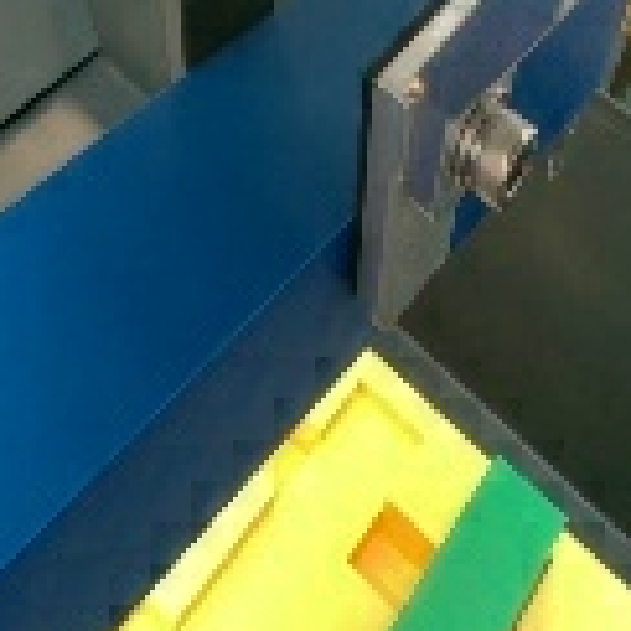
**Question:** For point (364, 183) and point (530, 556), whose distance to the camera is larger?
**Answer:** point (530, 556)

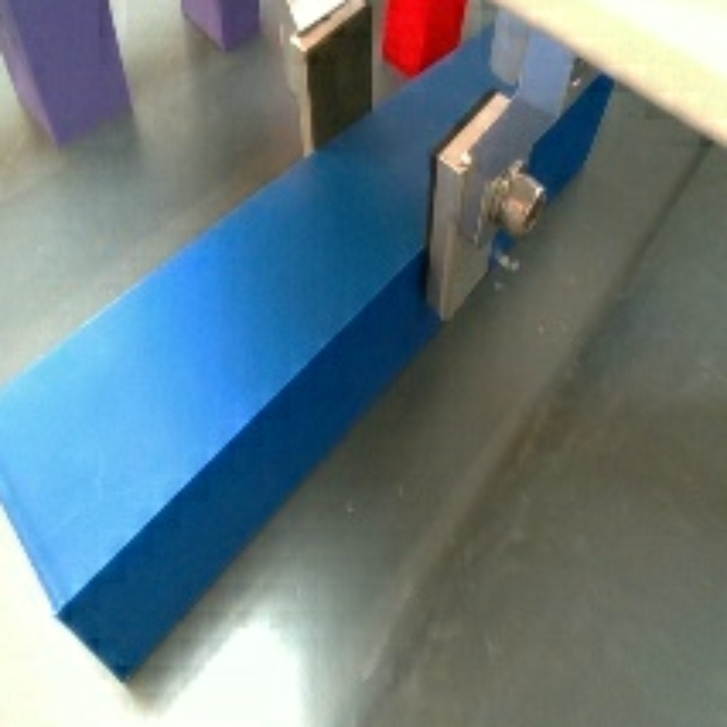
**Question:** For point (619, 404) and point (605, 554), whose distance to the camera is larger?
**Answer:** point (619, 404)

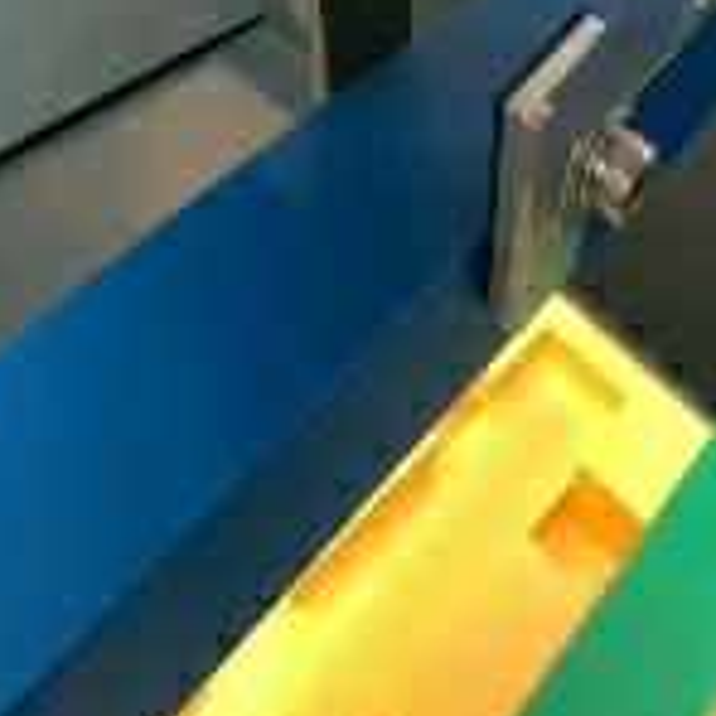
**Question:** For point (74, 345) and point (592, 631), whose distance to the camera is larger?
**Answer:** point (592, 631)

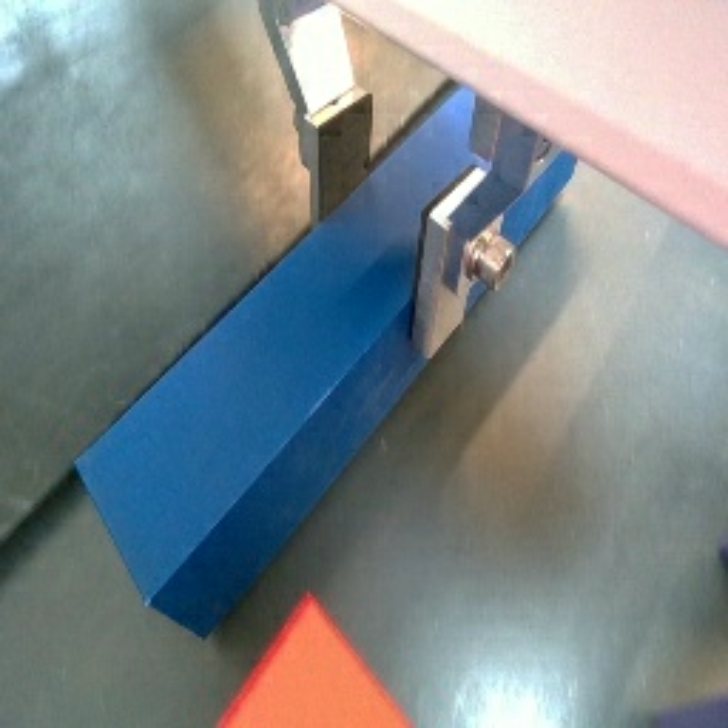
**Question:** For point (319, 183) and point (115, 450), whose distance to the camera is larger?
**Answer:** point (319, 183)

